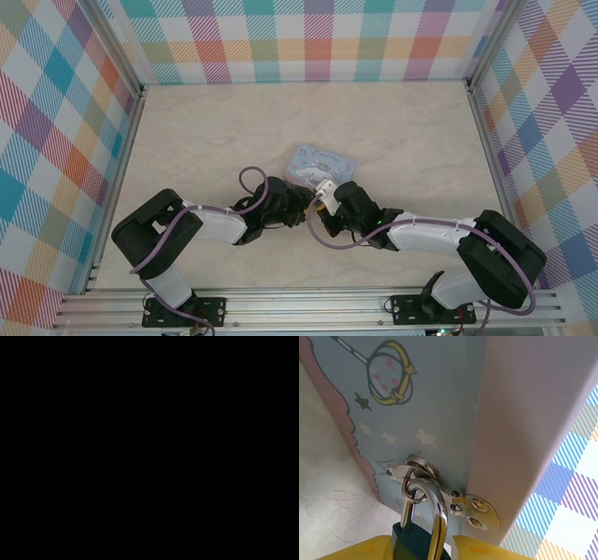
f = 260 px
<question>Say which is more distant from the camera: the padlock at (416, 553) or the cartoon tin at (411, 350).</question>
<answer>padlock</answer>
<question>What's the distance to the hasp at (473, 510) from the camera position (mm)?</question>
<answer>97</answer>
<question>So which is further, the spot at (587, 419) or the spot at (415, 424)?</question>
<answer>spot at (587, 419)</answer>
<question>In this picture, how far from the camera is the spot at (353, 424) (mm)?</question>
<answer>93</answer>
